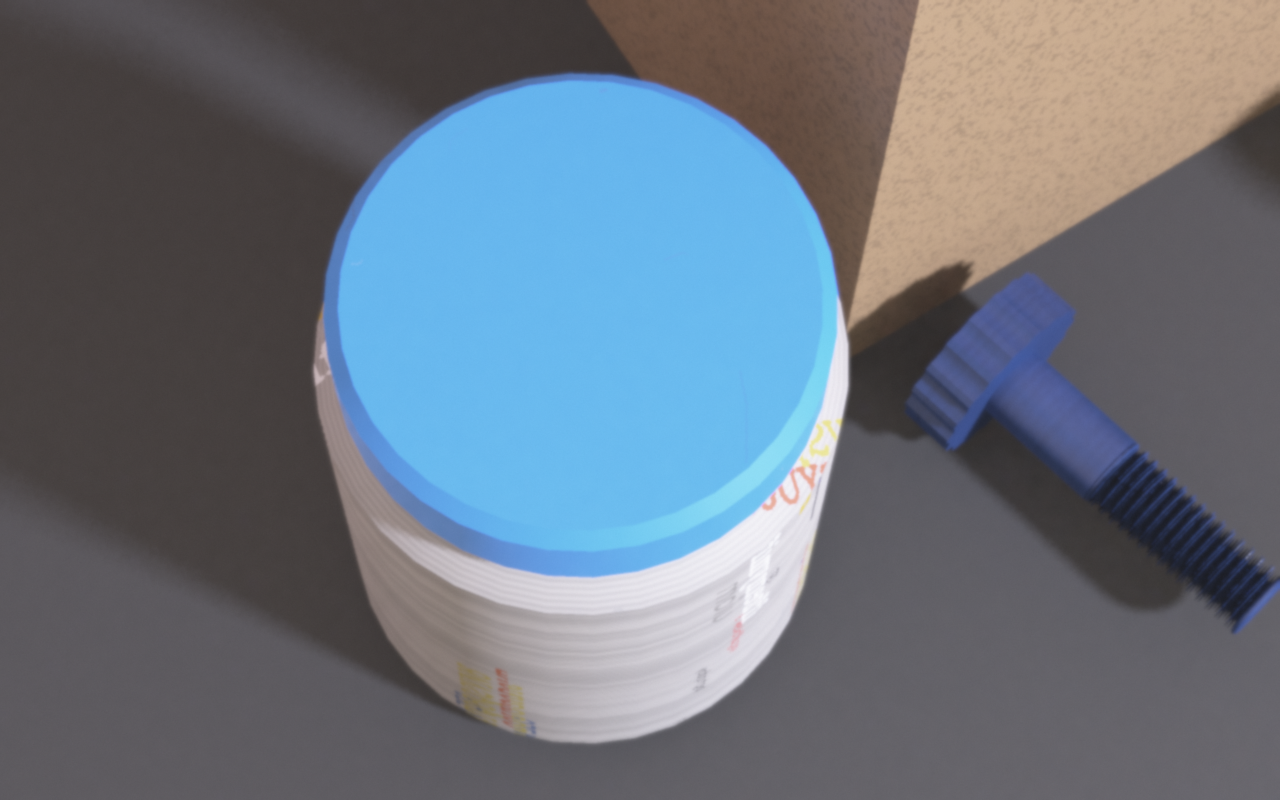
> between the jar @ <581, 402> and the spot at <237, 584> which is further from camera
Answer in JSON.
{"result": "spot at <237, 584>"}
> Quick one: depth of the spot at <286, 642>, in m? Roughly is fine. Answer in JSON.
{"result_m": 0.44}
> How much is the distance from the jar @ <581, 402> to the bolt @ <1078, 442>, in m? Roughly is fine. Answer in JSON.
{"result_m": 0.11}
> What distance is the bolt @ <1078, 442> from the camera at, in m? Roughly is fine. Answer in JSON.
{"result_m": 0.43}
